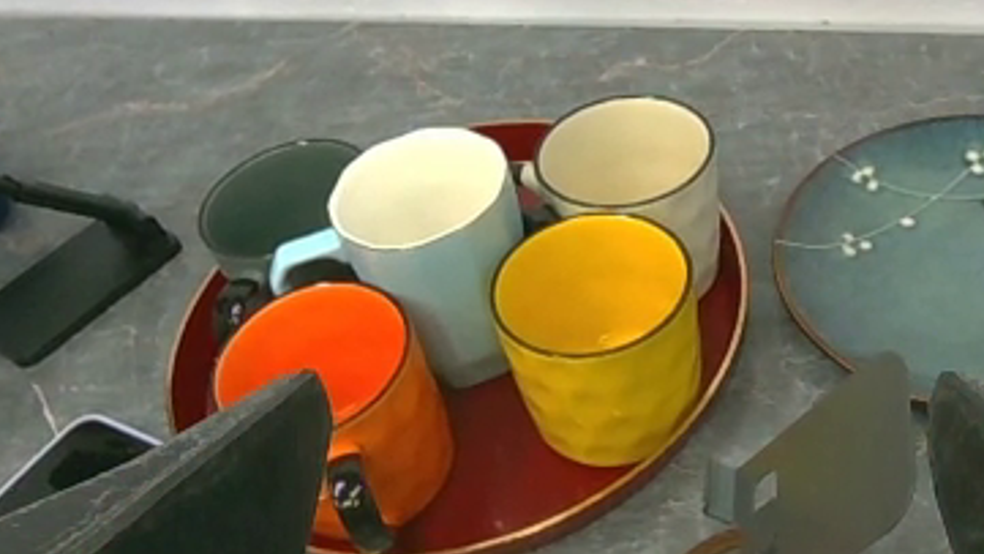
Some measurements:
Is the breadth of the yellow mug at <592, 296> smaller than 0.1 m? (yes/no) Yes.
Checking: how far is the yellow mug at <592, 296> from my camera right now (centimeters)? 50.2 cm, roughly.
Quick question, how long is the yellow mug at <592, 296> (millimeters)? Estimated 113 mm.
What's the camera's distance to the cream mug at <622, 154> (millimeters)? Looks like 539 mm.
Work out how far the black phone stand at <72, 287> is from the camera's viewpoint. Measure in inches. Maybe 25.0 in.
